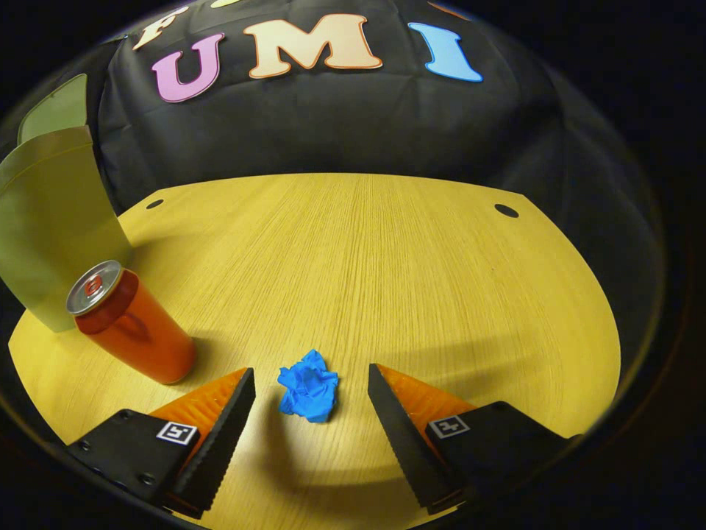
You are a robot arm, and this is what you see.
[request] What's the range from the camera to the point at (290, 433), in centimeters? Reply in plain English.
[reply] The point at (290, 433) lies at roughly 11.9 centimeters from the camera.
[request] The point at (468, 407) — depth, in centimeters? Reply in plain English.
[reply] From the lens, the point at (468, 407) is about 9.0 centimeters away.
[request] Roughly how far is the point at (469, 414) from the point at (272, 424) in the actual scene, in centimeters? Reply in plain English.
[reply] The point at (272, 424) lies at a distance from the point at (469, 414) of about 12.7 centimeters.
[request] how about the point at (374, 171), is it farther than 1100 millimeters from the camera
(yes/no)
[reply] No.
